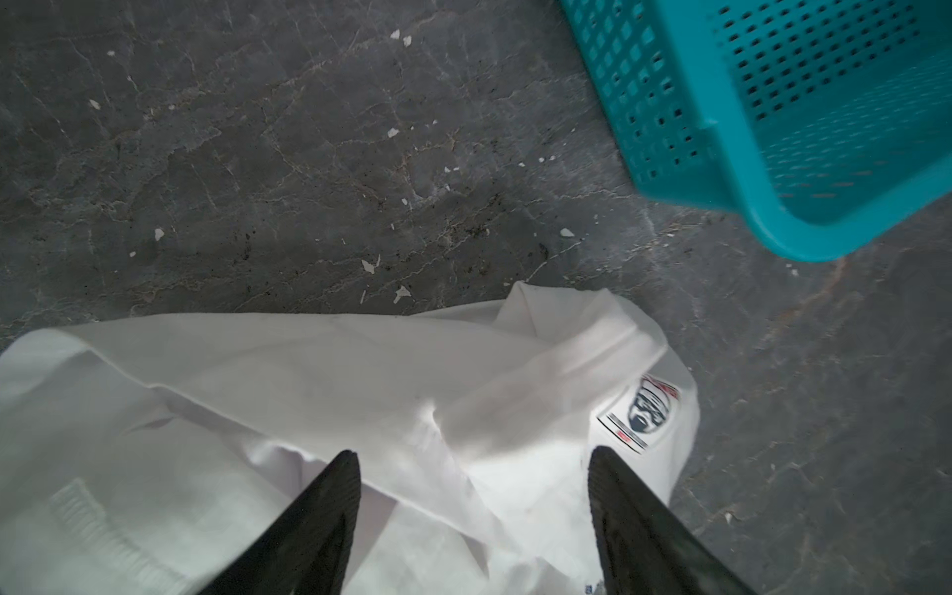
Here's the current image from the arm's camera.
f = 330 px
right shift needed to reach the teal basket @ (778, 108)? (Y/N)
Y.
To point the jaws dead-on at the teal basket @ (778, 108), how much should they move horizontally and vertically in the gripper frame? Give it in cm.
Right by 21.2cm / up by 8.7cm.
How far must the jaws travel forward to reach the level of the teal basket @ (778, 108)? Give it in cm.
19.1cm.
